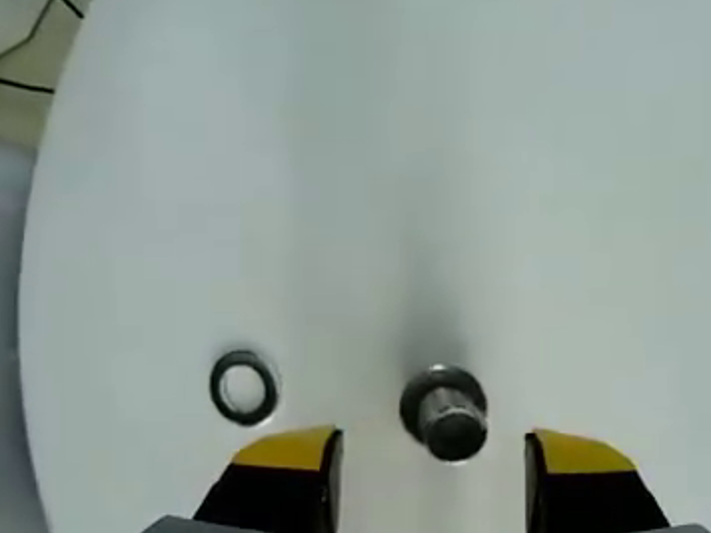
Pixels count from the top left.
3D distance between point <150, 230> and point <466, 36>: 204 millimeters
point-to-point distance point <162, 232>–point <178, 288>: 32 millimeters
closer to viewer point <162, 232> vs point <526, 396>: point <526, 396>
point <420, 148> distance from point <396, 16>: 91 millimeters
point <150, 230> depth estimate: 211 millimeters
point <466, 36> depth from viewpoint: 208 millimeters
point <178, 288> camera range: 202 millimeters
